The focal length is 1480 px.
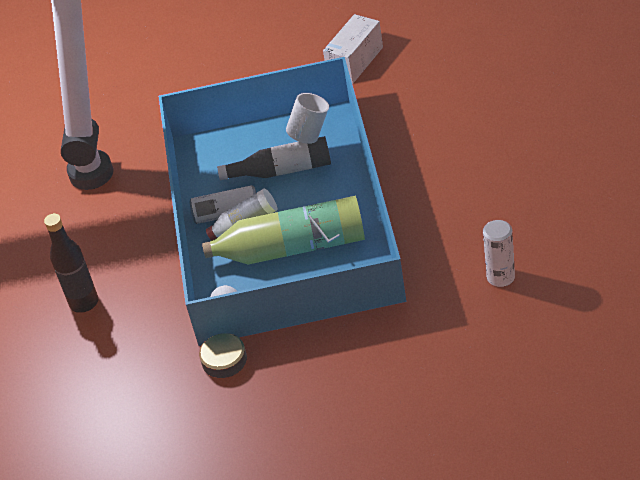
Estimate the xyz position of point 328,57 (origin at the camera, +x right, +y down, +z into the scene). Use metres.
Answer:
(0.018, -0.397, 3.210)

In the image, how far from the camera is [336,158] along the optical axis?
3.069 m

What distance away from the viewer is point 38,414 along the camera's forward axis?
106.81 inches

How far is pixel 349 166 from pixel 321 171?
5.9 centimetres

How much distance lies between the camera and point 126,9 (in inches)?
138.95

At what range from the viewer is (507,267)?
8.962ft

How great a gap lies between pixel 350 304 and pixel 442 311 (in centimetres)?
17.2

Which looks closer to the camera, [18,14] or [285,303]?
[285,303]

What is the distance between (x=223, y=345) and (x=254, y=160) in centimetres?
46.9

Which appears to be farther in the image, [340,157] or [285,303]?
[340,157]

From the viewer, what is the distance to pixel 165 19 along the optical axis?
11.422ft

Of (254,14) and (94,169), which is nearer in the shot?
(94,169)

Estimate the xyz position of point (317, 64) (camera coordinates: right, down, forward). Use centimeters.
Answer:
(-0.5, -36.9, 310.6)

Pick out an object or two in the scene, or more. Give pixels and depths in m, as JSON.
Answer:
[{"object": "box", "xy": [356, 44], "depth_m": 3.201}, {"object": "bottle", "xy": [243, 211], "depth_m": 2.899}]

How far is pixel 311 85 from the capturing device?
3.143m

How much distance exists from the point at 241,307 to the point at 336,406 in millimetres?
259

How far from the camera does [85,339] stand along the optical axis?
2.824 meters

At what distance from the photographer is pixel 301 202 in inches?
117.89
